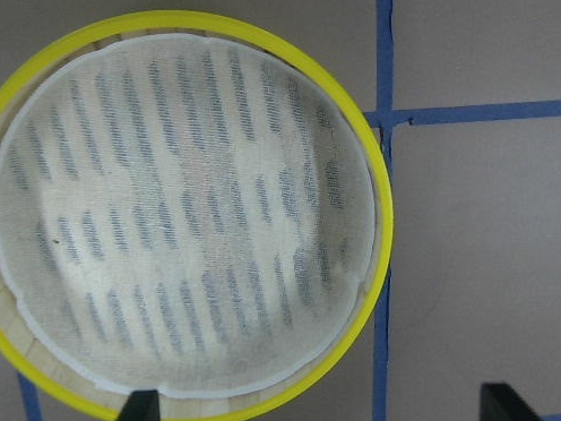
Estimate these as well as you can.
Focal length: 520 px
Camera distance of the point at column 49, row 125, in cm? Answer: 28.4 centimetres
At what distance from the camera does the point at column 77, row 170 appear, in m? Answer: 0.295 metres
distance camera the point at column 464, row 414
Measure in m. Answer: 0.393 metres
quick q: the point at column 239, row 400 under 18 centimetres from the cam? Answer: no
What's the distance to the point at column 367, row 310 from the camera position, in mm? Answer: 310 millimetres
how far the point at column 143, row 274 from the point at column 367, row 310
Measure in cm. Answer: 13.6 centimetres
